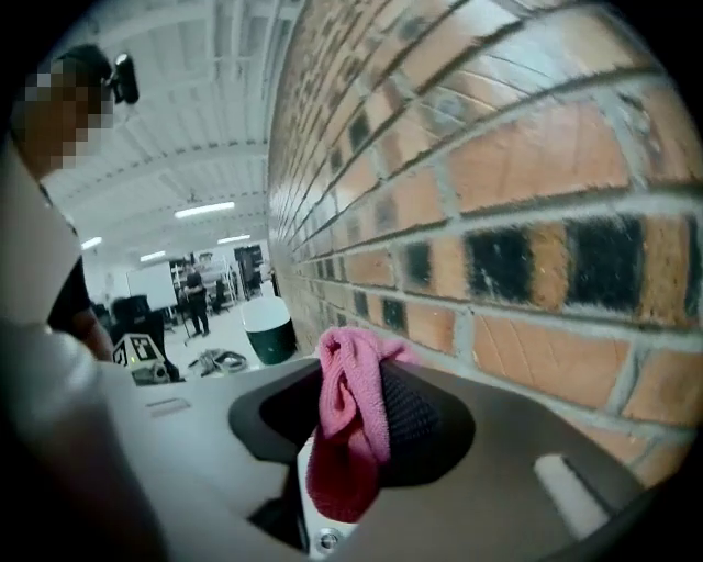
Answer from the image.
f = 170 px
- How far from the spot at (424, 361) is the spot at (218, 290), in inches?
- 222.3in.
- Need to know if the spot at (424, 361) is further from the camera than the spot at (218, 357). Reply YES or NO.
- NO.
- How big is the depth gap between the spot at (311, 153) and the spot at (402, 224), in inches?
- 7.1in.
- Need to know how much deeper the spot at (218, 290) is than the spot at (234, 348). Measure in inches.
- 70.6in.
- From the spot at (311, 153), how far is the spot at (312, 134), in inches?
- 1.8in.
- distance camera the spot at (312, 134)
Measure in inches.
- 12.2in.
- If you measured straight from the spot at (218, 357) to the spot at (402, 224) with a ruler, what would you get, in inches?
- 97.2in.
